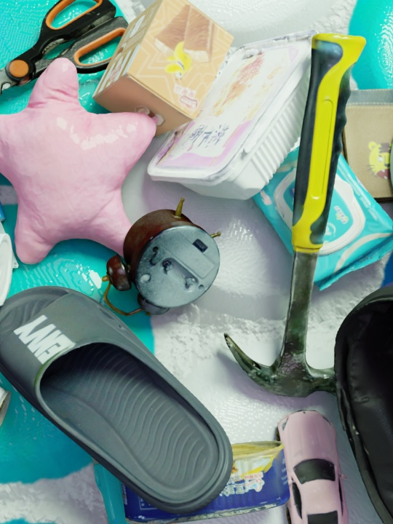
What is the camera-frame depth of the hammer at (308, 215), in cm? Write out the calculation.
Edges: (317, 34), (283, 396)
Real size across the line of sight: about 32.1 cm
Apparent size = sqrt((317 - 283)^2 + (396 - 34)^2) = 364 px
Focal length: about 670 px
Depth = focal length * real size / apparent size = 670 * 32.1 / 364 = 59.1 cm
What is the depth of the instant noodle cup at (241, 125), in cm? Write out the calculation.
Edges: (314, 33), (192, 191)
Real size across the line of sight: about 18.8 cm
Apparent size = sqrt((314 - 192)^2 + (191 - 33)^2) = 200 px
Depth = focal length * real size / apparent size = 670 * 18.8 / 200 = 63.0 cm
